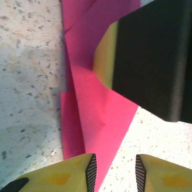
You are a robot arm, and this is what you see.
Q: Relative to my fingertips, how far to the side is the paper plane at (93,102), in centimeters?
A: left 1.8 centimeters
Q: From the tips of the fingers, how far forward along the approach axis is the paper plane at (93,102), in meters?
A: 0.045 meters
